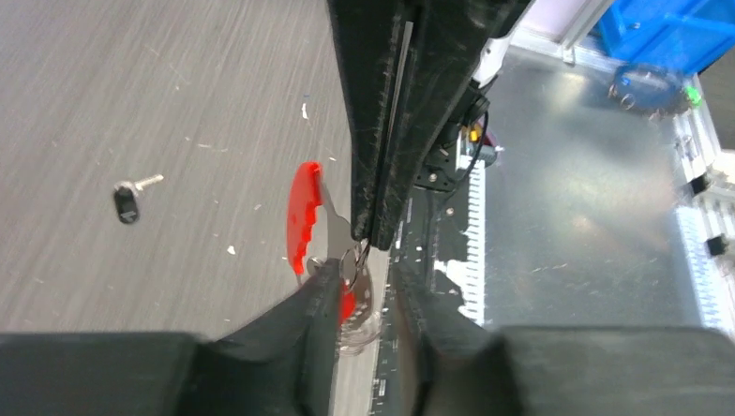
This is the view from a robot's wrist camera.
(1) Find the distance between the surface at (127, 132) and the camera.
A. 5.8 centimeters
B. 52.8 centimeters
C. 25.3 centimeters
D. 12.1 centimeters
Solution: B
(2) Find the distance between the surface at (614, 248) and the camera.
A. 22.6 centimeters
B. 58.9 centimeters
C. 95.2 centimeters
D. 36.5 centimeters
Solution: B
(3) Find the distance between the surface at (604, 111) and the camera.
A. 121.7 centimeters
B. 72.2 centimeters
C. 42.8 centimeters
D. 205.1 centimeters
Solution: B
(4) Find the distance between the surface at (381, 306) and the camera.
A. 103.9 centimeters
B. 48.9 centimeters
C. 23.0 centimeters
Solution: B
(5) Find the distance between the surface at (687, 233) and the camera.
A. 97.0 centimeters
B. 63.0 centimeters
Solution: B
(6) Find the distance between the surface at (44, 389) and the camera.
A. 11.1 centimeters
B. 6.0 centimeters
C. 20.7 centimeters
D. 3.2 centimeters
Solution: D
